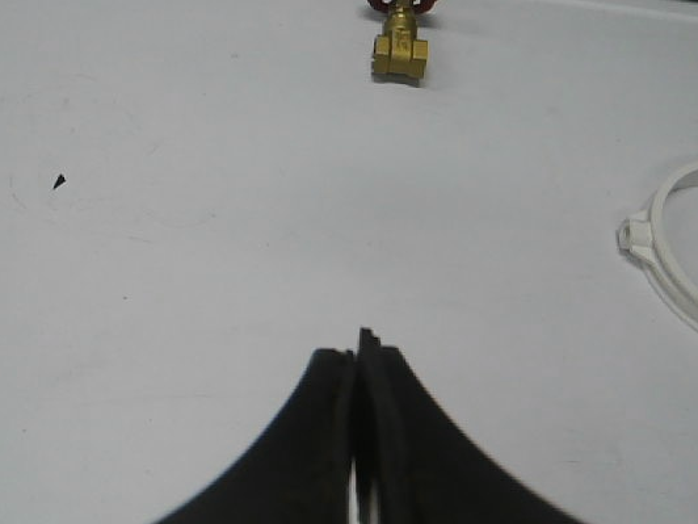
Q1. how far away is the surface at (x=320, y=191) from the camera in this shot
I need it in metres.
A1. 0.375 metres

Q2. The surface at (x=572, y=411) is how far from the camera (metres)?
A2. 0.326 metres

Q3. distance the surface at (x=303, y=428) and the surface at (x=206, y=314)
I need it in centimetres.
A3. 24.7 centimetres

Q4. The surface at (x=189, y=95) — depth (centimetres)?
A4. 40.0 centimetres

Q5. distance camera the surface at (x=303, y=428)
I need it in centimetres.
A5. 9.2 centimetres

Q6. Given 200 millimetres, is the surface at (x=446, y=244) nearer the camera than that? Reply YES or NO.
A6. NO

